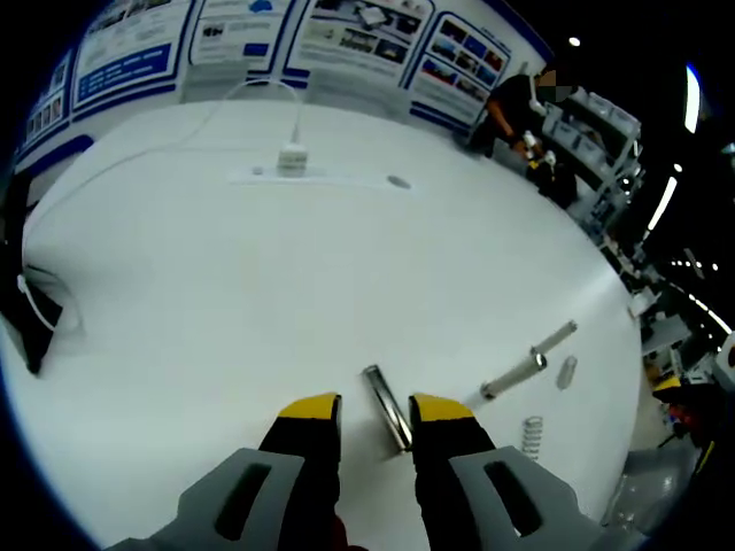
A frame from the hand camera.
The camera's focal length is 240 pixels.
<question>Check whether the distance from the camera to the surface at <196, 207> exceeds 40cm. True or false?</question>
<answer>false</answer>
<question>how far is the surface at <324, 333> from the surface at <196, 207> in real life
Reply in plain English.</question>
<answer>Around 18.2cm.</answer>
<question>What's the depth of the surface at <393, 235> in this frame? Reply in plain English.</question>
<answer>Somewhere near 25.7cm.</answer>
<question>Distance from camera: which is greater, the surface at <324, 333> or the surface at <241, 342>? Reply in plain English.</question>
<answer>It's the surface at <324, 333>.</answer>
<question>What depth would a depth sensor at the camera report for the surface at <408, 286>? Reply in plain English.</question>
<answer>About 21.3cm from the camera.</answer>
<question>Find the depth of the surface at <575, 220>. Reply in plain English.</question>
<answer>Approximately 161.5cm.</answer>
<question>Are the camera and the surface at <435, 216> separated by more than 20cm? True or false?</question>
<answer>true</answer>
